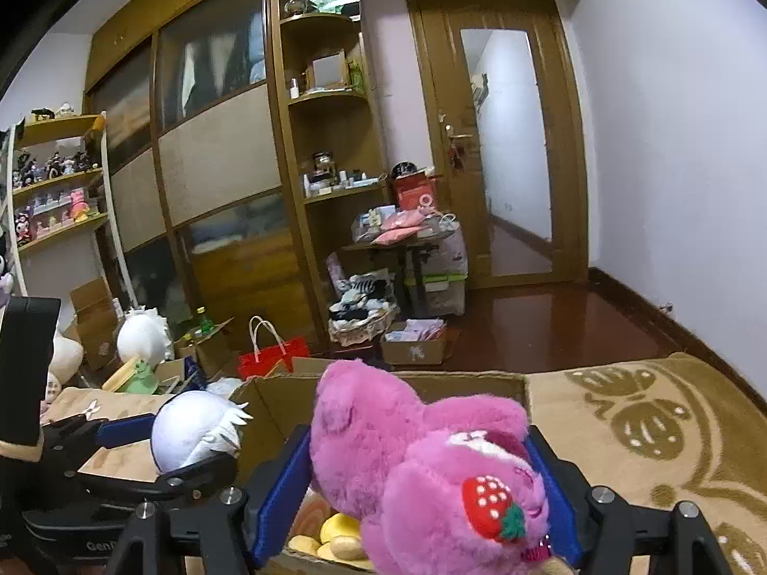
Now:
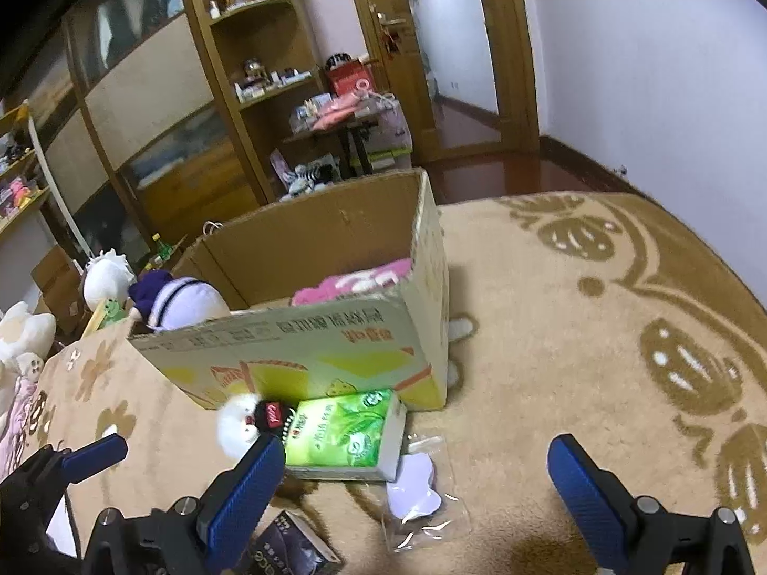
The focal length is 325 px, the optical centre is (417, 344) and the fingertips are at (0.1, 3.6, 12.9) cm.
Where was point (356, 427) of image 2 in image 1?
out of view
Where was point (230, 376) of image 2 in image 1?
[280, 568]
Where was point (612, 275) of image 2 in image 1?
[682, 476]
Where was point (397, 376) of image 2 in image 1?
out of view
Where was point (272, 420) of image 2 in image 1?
out of view
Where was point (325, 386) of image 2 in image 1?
out of view
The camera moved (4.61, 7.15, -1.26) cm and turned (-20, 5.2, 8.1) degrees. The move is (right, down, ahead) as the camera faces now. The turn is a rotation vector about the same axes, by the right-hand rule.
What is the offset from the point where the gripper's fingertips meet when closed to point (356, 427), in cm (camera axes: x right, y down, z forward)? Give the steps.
Same point in image 1: out of view, so can't triangulate
Depth ≈ 17.8 cm
Right of the camera ≈ -3.4 cm
Down from the camera ≈ 4.7 cm
From the fingertips = (right, down, depth) - fingertips = (-3.4, 4.7, 17.8) - (0.1, 3.6, 12.9) = (-3.5, 1.1, 4.9) cm
Between the fingers? no
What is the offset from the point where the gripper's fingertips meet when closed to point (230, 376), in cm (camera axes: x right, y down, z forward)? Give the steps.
Same point in image 1: (280, 568)
Lens distortion: too large to triangulate
Depth ≈ 20.5 cm
Right of the camera ≈ -13.4 cm
Down from the camera ≈ 2.3 cm
From the fingertips = (right, down, depth) - fingertips = (-13.4, 2.3, 20.5) - (0.1, 3.6, 12.9) = (-13.5, -1.3, 7.6) cm
Between the fingers? no
